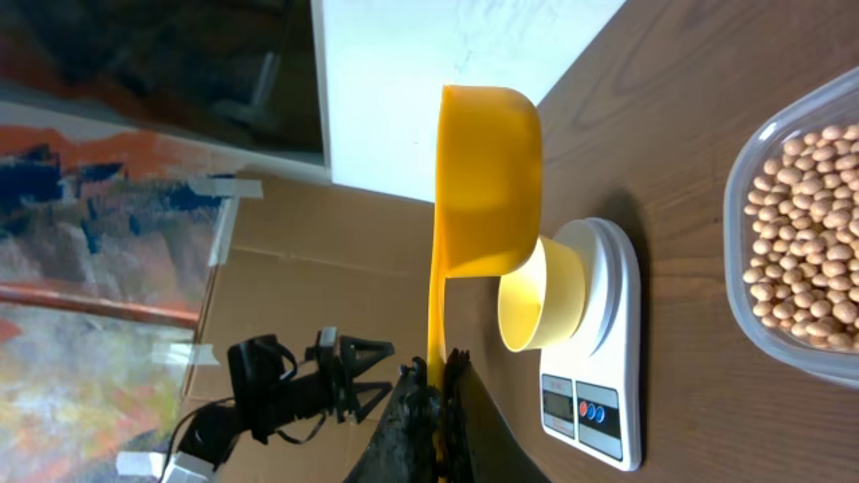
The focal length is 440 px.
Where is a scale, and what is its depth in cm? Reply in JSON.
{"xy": [588, 364], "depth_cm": 39.9}
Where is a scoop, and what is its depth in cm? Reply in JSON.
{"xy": [490, 146], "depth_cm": 9.9}
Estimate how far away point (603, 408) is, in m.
0.371
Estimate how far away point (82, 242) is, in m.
1.091
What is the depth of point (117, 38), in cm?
118.1
